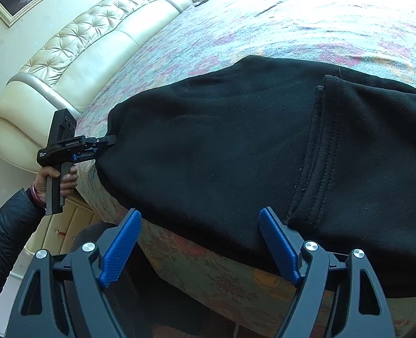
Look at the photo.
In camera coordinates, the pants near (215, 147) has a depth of 7.4 inches.
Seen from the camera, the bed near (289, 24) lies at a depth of 11.5 inches.
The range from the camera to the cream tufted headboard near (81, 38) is 28.3 inches.
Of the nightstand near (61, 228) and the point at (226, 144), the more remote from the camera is the nightstand near (61, 228).
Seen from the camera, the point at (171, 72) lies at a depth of 17.0 inches.
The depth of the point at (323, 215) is 3.7 inches.
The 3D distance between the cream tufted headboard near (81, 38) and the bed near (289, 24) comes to 45.6 inches.
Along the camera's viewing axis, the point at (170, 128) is 9.5 inches out.
